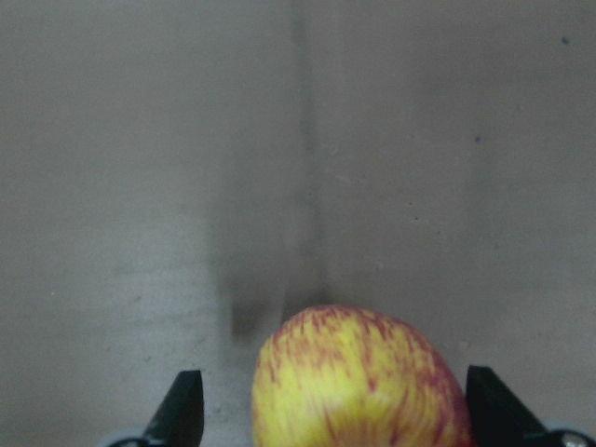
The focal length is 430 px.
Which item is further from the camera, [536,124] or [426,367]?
[536,124]

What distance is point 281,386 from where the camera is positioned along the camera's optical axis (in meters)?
0.11

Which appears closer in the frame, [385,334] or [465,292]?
[385,334]

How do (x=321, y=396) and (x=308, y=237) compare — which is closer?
(x=321, y=396)

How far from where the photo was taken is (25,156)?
161mm

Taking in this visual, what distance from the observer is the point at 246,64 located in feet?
0.52

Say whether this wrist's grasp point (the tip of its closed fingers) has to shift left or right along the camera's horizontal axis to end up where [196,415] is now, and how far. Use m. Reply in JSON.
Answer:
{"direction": "left", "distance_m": 0.045}

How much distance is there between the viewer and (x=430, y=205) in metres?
0.16

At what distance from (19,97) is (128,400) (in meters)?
0.12

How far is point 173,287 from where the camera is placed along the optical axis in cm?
16.2

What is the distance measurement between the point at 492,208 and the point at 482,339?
0.05m

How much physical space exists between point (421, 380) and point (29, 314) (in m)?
0.14

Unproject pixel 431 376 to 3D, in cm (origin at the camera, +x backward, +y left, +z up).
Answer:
(-10.9, -3.2, -3.9)

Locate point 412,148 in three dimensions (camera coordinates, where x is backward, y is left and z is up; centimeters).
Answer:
(-15.9, -4.0, 2.7)

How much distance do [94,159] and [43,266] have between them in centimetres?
4.5

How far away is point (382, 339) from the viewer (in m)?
0.11

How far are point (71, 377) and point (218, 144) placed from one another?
0.346 feet

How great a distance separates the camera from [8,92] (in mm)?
161

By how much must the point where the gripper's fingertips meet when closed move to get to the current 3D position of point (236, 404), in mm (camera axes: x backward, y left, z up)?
(-3, 36, -10)

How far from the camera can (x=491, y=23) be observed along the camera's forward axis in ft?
0.51

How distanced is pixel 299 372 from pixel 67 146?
0.399ft

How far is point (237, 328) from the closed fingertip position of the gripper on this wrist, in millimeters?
41

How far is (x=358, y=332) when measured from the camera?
113mm

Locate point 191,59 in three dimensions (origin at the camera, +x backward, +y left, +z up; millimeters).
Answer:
(-159, 42, 60)
